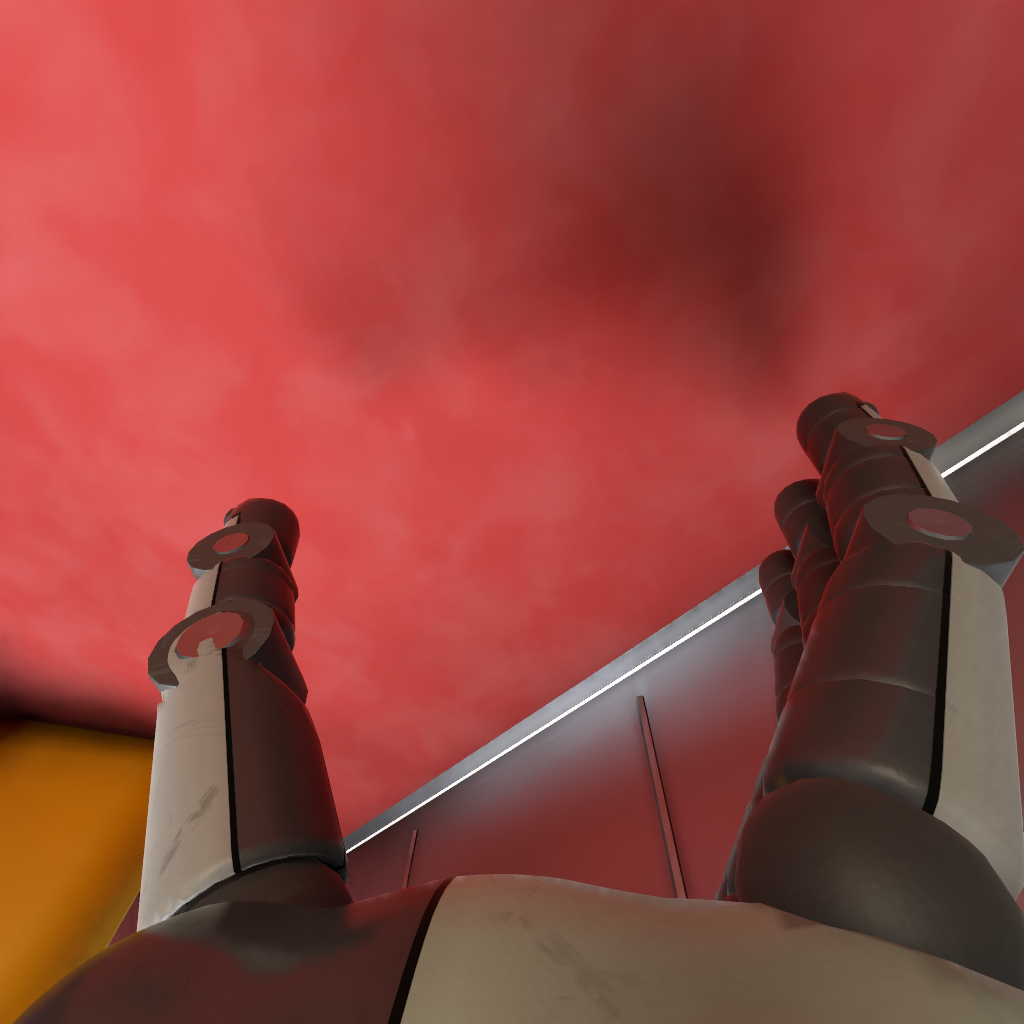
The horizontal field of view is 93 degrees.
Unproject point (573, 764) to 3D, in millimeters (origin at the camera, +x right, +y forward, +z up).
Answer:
(37, 288, -150)

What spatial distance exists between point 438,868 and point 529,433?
30.6 cm

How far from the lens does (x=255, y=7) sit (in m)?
0.139

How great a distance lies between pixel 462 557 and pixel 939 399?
212 millimetres

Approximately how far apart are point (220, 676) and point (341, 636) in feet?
0.688

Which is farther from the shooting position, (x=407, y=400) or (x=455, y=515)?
(x=455, y=515)

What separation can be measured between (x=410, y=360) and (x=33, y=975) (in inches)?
13.90

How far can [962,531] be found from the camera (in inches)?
2.52

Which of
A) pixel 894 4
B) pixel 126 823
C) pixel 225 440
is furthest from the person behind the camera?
pixel 126 823

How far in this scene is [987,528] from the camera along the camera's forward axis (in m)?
0.065

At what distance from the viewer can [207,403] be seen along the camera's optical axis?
204 millimetres

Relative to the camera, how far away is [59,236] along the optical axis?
0.173m

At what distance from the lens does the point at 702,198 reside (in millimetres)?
159

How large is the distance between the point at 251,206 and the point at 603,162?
4.69 inches

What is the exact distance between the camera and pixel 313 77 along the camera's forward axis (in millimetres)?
147

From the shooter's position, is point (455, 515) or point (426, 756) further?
point (426, 756)

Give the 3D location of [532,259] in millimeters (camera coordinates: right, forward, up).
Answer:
(7, 170, 89)

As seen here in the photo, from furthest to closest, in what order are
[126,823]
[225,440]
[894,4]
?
[126,823] > [225,440] > [894,4]

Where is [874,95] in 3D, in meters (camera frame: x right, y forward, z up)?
(0.108, 0.143, 0.124)

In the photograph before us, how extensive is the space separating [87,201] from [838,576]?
245mm

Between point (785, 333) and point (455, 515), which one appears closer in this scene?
point (785, 333)

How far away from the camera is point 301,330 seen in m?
0.187

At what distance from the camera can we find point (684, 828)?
0.214 meters
